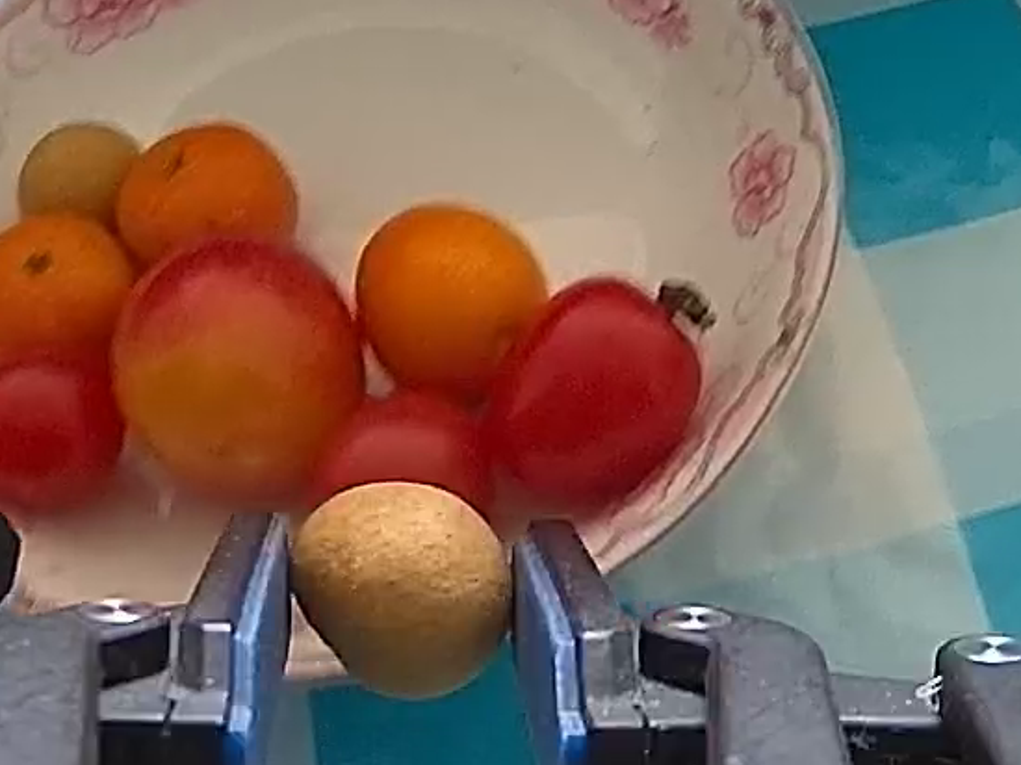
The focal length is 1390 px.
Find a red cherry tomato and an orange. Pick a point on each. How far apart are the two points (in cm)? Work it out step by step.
Red cherry tomato: at (589, 409), depth: about 19.9 cm
Orange: at (446, 283), depth: about 21.7 cm
Gap in the image plane: about 2.7 cm
Depth gap = 21.7 - 19.9 = 1.8 cm
Total distance = sqrt(gap in the image plane^2 + depth gap^2) = sqrt(2.7^2 + 1.8^2) = 3.2 cm
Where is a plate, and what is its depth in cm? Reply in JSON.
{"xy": [518, 32], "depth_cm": 27.8}
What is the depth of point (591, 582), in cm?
11.8
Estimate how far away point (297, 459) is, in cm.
21.1
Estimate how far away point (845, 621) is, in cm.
20.6
